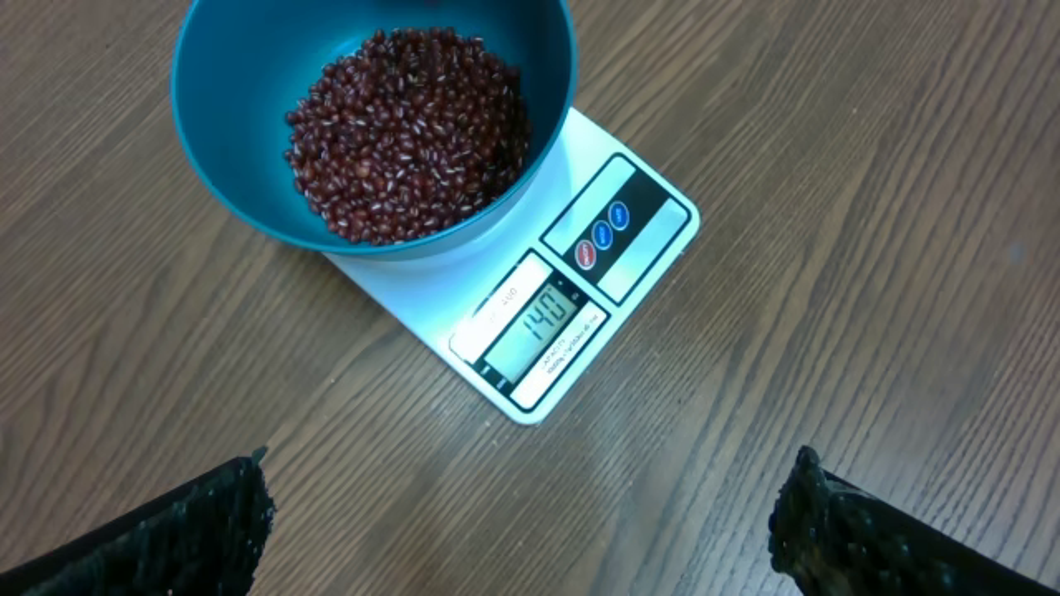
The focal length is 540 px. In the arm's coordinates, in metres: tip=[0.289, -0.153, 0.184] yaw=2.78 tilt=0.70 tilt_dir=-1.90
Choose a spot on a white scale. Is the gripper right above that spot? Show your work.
White scale: at (517, 303)
Where the gripper would land: (539, 453)
Error right in the image: about -0.012 m
Error up in the image: about 0.076 m
Image right, in the arm's axes = (cos(yaw), sin(yaw)) = (cos(2.78), sin(2.78)) = (-0.935, 0.354)
Image up, in the arm's axes = (-sin(yaw), cos(yaw)) = (-0.354, -0.935)
Move = error right * image right + error up * image up = -0.012 * (-0.935, 0.354) + 0.076 * (-0.354, -0.935) = (-0.016, -0.075) m
Goal = tip + move = (0.289, -0.153) + (-0.016, -0.075) = (0.273, -0.228) m
Length of the move = sqrt((-0.016)^2 + (-0.075)^2) = 0.077 m
Lined up (within 0.02 m)? 0.077 >= 0.02, so no
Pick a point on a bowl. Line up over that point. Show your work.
Bowl: at (255, 47)
Where the gripper would land: (539, 453)
Error right in the image: about -0.135 m
Error up in the image: about 0.188 m
Image right, in the arm's axes = (cos(yaw), sin(yaw)) = (cos(2.78), sin(2.78)) = (-0.935, 0.354)
Image up, in the arm's axes = (-sin(yaw), cos(yaw)) = (-0.354, -0.935)
Move = error right * image right + error up * image up = -0.135 * (-0.935, 0.354) + 0.188 * (-0.354, -0.935) = (0.060, -0.224) m
Goal = tip + move = (0.289, -0.153) + (0.060, -0.224) = (0.349, -0.377) m
Length of the move = sqrt(0.060^2 + (-0.224)^2) = 0.232 m
Already lined up (within 0.02 m)? 0.232 >= 0.02, so no
